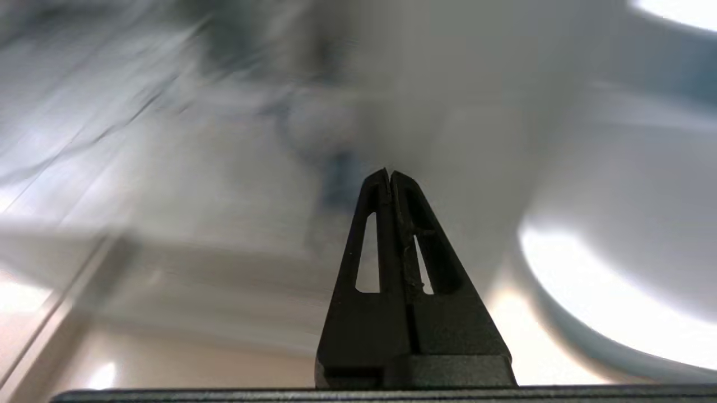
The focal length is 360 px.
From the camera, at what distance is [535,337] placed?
0.339 meters

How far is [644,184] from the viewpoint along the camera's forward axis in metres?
0.432

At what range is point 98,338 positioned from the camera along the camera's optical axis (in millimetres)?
368

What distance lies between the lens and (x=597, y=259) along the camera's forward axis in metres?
0.382

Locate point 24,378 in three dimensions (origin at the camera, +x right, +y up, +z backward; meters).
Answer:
(-0.311, -0.163, -0.338)

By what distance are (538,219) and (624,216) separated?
0.098 metres

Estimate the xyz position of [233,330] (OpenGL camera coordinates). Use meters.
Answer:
(-0.126, -0.127, -0.362)

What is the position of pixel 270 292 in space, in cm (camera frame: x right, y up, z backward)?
(-7.9, -7.9, -32.3)

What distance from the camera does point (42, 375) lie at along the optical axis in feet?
1.145

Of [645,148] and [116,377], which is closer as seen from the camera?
[116,377]

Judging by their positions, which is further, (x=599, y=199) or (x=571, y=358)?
(x=599, y=199)

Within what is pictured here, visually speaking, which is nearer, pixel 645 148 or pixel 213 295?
pixel 213 295

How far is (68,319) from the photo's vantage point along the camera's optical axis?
372 mm

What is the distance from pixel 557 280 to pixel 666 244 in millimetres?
136

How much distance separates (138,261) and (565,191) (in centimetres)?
47.8

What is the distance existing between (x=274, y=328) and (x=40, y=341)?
226 mm

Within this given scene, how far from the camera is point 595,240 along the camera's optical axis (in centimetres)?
39.5

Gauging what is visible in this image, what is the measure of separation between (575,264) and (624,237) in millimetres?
73

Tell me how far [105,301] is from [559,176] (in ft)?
1.756

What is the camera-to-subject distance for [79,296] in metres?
0.376

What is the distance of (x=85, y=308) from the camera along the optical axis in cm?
38.5
